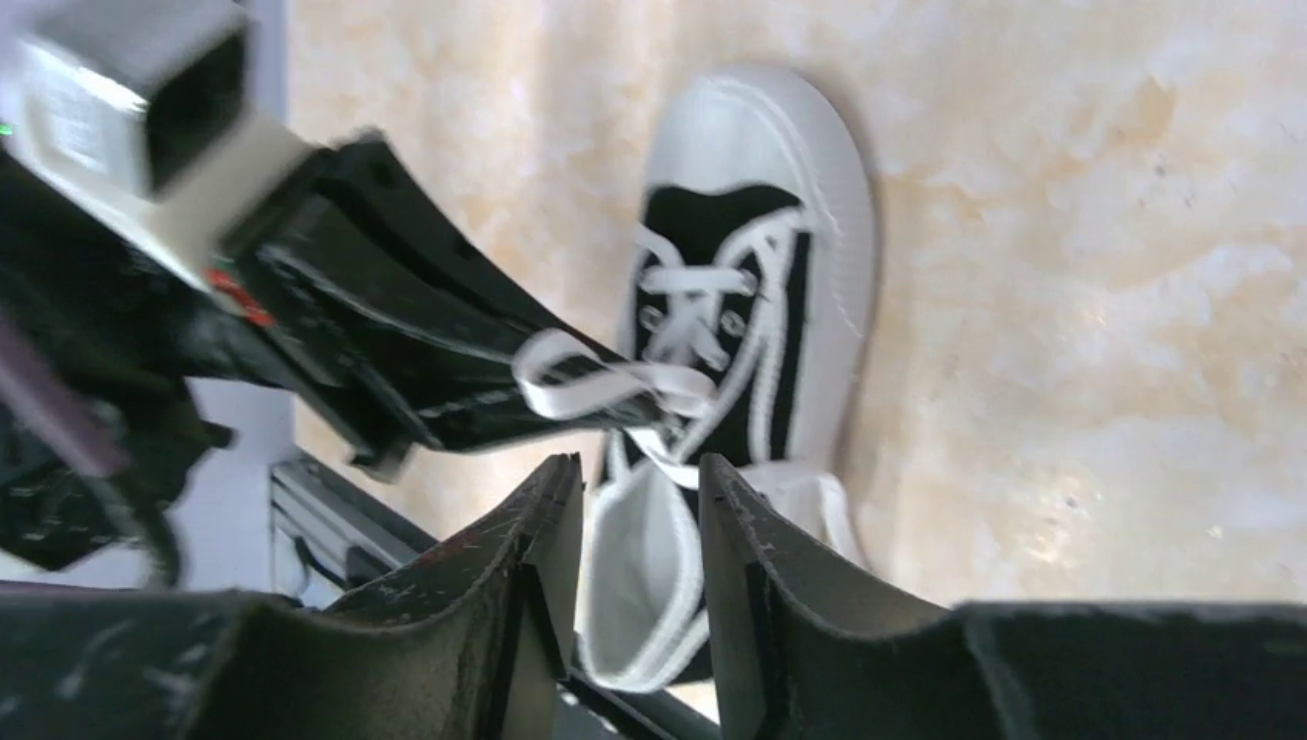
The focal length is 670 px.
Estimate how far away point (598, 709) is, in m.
0.387
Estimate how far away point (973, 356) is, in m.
0.233
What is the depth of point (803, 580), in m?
0.079
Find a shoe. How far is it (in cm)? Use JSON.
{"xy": [742, 332], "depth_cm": 24.6}
